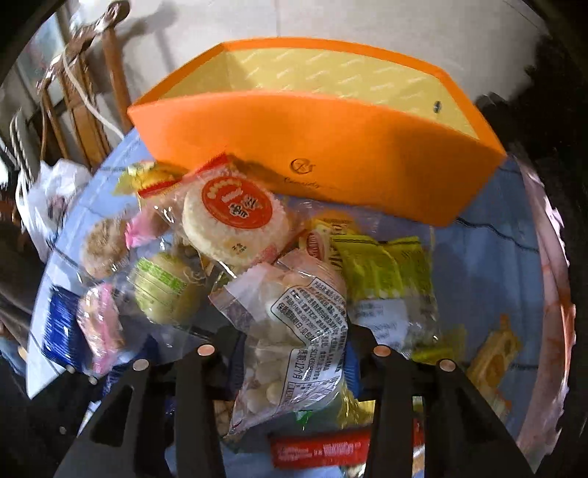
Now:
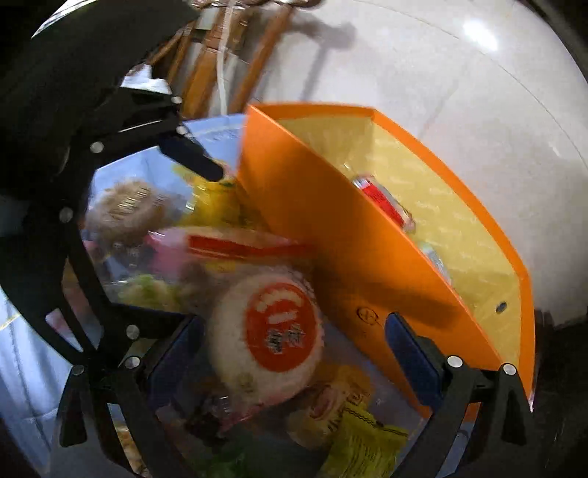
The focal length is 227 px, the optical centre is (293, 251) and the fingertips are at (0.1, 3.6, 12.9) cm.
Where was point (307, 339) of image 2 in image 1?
[262, 200]
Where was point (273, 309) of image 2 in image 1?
[221, 193]
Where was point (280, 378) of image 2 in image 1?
[261, 232]
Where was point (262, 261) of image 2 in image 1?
[198, 178]
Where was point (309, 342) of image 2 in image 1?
[266, 202]
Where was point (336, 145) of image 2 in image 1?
[214, 87]
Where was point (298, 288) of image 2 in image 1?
[230, 176]
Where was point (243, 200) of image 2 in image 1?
[171, 168]
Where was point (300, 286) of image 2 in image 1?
[231, 174]
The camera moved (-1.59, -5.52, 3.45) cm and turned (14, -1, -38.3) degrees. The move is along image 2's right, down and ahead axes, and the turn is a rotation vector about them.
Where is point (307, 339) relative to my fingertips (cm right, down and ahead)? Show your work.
In image 1: (262, 200)
Lens distortion: small
Without the rotation = (262, 200) rotated by (-14, 1, 38.3) degrees = (286, 246)
Parallax in y = 246 − 339 = -93 px
Pixels from centre = 246 − 251 = -5 px
Depth = (focal length × move down − pixels from centre × move ahead) ÷ parallax = (227 × (-5.52) − (-5) × 3.45) ÷ (-93) = (-1253.04 − (-17.25)) ÷ (-93) = -1235.79 ÷ (-93) = 13.3 cm
Right of the camera ≈ 0.9 cm
Down from the camera ≈ 5.4 cm
Offset = (right, down, depth) − fingertips = (0.9, 5.4, 13.3) − (0.1, 3.6, 12.9) = (0.8, 1.8, 0.4) cm
Between the fingers? maybe
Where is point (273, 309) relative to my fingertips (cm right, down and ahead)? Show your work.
In image 1: (221, 193)
Lens distortion: too large to triangulate
Estimated depth ≈ 11.9 cm
Right of the camera = (x − centre x) × depth ÷ focal length = (273 − 293) × 11.9 ÷ 227 = -1.0 cm
Down from the camera = (y − centre y) × depth ÷ focal length = (309 − 251) × 11.9 ÷ 227 = 3.0 cm
Offset = (right, down, depth) − fingertips = (-1.0, 3.0, 11.9) − (0.1, 3.6, 12.9) = (-1.1, -0.6, -1.0) cm
Between the fingers? yes
